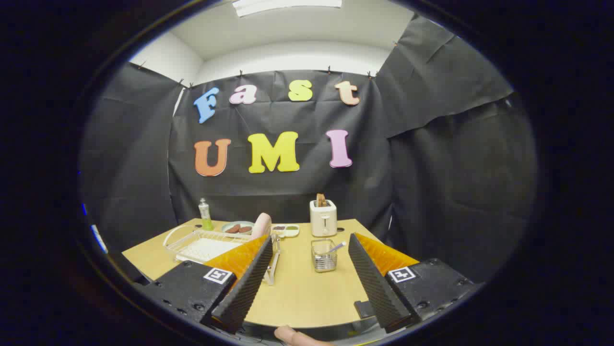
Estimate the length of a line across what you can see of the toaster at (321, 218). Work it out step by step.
Actual span: about 12.4 cm
Edges: (310, 219), (337, 217)
Span in the image = sqrt((337 - 310)^2 + (219 - 217)^2) = 27 px
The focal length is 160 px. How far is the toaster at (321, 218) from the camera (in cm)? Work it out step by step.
Distance = focal length * actual span / span in the image = 160 * 12.4 / 27 = 73.5 cm
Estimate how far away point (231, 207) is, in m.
0.964
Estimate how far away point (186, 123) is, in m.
0.888
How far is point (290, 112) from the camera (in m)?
1.040
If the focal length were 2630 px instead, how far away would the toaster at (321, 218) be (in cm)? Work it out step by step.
Distance = focal length * actual span / span in the image = 2630 * 12.4 / 27 = 1207.9 cm
